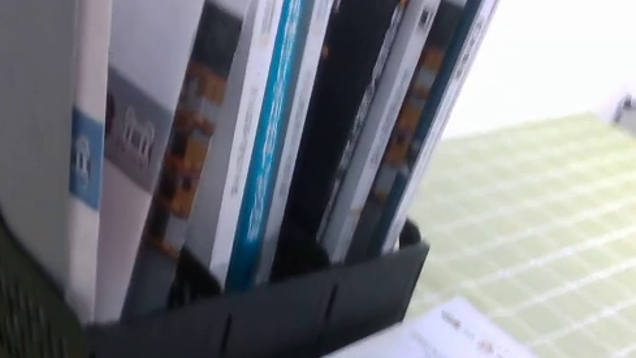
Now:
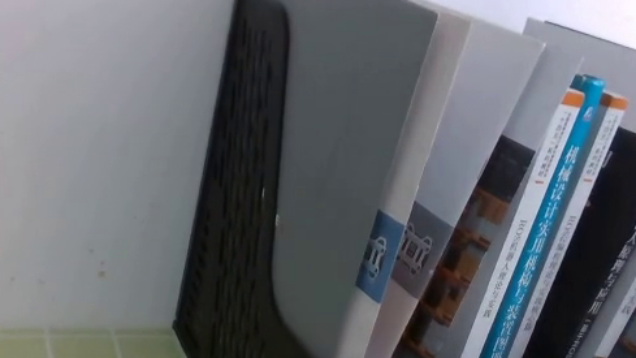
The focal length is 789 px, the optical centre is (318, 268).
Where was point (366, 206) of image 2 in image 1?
[60, 101]
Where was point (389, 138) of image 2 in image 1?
[66, 23]
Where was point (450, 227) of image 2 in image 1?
[170, 110]
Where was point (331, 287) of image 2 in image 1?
[48, 195]
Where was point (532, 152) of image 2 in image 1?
[241, 16]
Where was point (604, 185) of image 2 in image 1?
[337, 29]
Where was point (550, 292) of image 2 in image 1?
[299, 152]
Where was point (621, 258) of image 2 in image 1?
[363, 107]
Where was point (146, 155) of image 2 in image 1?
out of view
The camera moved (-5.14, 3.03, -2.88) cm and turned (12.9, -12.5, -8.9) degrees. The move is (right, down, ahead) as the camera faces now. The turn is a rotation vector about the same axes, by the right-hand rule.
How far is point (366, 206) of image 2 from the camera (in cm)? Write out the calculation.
Same point in image 1: (60, 101)
Lens distortion: small
With the camera's turn undone = (60, 101) rotated by (-12.9, 12.5, 8.9) degrees = (258, 262)
Shift in x = 258 - 366 = -108 px
Pixels from centre = 258 - 318 = -60 px
Depth = (focal length * move right - pixels from centre * move ahead) / shift = (789 * (-5.14) - (-60) * (-2.88)) / (-108) = (-4055.46 - 172.8) / (-108) = -4228.26 / (-108) = 39.2 cm
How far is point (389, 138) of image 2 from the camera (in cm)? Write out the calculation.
Same point in image 1: (66, 23)
Lens distortion: small
With the camera's turn undone = (66, 23) rotated by (-12.9, 12.5, 8.9) degrees = (277, 194)
Shift in x = 277 - 389 = -112 px
Pixels from centre = 277 - 318 = -41 px
Depth = (focal length * move right - pixels from centre * move ahead) / shift = (789 * (-5.14) - (-41) * (-2.88)) / (-112) = (-4055.46 - 118.08) / (-112) = -4173.54 / (-112) = 37.3 cm
